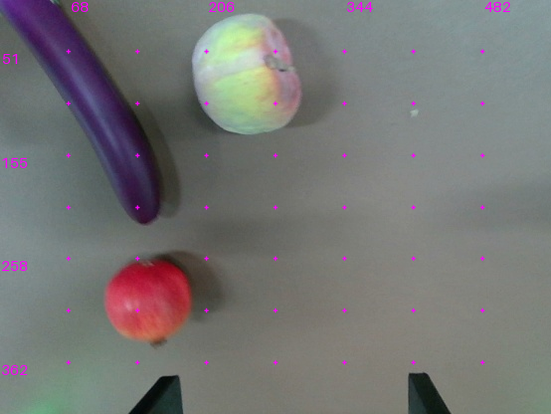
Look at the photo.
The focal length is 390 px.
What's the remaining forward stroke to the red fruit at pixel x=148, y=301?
Roughly 17.9 centimeters.
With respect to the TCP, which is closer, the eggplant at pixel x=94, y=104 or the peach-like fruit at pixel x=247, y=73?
The peach-like fruit.
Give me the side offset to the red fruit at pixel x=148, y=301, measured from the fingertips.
14.1 centimeters left.
